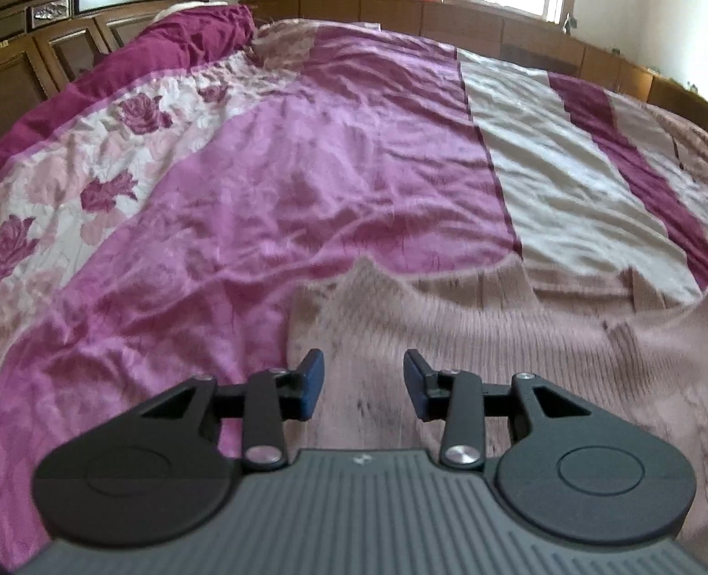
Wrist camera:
Please tell me whether point x=300, y=3 or point x=98, y=126 is farther from the camera.
A. point x=300, y=3
B. point x=98, y=126
A.

Find how much deeper point x=627, y=117 is than point x=602, y=395 in this image.
A. 9 centimeters
B. 21 centimeters
C. 45 centimeters
D. 99 centimeters
C.

Work out whether point x=581, y=75 or point x=101, y=113 is the more distant one.
A. point x=581, y=75
B. point x=101, y=113
A.

Give me the range from the camera to point x=549, y=231.
A. 151 centimeters
B. 33 centimeters
C. 71 centimeters
D. 321 centimeters
B.

Any idea how far point x=602, y=395 is from point x=300, y=3?
A. 239 centimeters
B. 115 centimeters
A.

